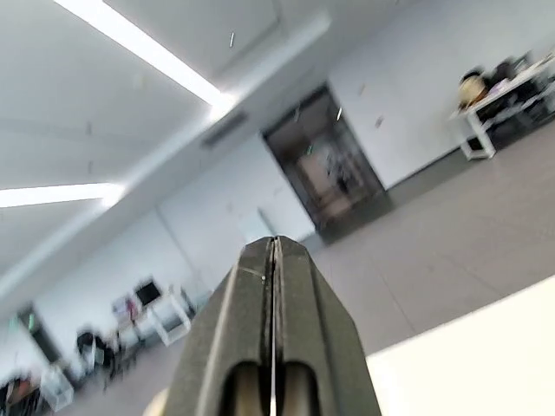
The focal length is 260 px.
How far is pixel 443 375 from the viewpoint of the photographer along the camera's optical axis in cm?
35.6

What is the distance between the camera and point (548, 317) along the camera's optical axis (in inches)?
13.39

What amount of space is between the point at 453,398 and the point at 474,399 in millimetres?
24

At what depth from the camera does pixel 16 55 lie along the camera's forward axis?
5.201 feet

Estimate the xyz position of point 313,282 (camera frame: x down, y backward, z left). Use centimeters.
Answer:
(1.6, -6.9, -1.0)

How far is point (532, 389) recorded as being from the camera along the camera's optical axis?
0.277 metres

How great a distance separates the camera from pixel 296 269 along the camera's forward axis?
72 mm

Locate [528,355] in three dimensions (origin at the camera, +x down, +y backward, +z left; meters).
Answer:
(0.158, -0.312, -0.305)

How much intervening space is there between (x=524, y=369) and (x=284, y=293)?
40.1 cm

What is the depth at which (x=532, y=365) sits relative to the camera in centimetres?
30.0

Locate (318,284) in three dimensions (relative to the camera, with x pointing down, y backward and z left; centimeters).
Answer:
(1.6, -7.0, -1.1)

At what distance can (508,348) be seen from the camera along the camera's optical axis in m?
0.335

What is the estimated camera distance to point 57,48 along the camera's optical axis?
171.4 cm

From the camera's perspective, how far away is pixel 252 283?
6.8 cm
